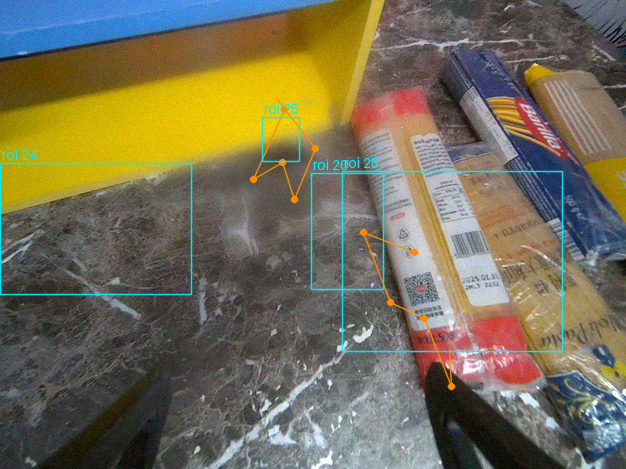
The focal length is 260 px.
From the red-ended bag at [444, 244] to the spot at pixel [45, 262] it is 36.4 centimeters.
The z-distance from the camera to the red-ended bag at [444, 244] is 24.1 centimeters.
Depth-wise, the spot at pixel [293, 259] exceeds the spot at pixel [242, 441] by 5.6 centimeters.
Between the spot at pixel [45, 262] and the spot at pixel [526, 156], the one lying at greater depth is the spot at pixel [526, 156].
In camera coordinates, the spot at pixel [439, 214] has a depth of 24.9 centimeters.
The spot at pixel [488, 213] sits 26.7 centimeters from the camera.
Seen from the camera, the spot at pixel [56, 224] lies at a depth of 24.3 centimeters.
